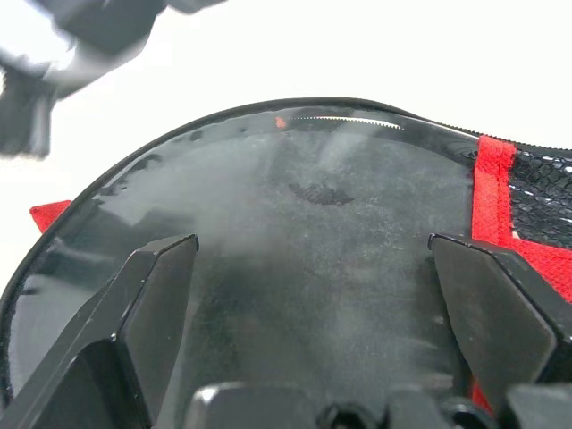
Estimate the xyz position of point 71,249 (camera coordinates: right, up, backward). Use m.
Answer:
(-0.086, -0.013, -0.141)

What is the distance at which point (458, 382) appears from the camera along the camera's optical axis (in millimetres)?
88

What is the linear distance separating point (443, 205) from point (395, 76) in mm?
87

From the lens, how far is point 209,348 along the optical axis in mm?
103

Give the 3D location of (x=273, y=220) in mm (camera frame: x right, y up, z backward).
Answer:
(-4, -1, -131)

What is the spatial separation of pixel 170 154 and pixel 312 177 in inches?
2.75

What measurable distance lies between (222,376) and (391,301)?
0.053 m

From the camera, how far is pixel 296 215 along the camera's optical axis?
0.130 m

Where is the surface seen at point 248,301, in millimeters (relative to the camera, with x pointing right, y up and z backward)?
(-12, -26, -110)

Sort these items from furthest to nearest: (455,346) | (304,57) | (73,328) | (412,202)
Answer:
(304,57) > (412,202) > (455,346) > (73,328)

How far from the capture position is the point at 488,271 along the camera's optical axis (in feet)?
0.255

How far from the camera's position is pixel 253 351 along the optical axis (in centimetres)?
10.1

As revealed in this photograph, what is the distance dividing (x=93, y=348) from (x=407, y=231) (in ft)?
0.317

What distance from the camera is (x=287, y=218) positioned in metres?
0.130

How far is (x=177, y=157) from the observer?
0.531 feet

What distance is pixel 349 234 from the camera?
12.2cm

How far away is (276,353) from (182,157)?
10.0 centimetres

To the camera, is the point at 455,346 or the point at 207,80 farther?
the point at 207,80

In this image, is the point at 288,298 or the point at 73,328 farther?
the point at 288,298

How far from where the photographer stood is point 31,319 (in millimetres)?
120

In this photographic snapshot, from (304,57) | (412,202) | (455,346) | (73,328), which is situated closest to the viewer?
(73,328)

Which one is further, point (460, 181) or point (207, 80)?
point (207, 80)

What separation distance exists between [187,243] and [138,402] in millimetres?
49
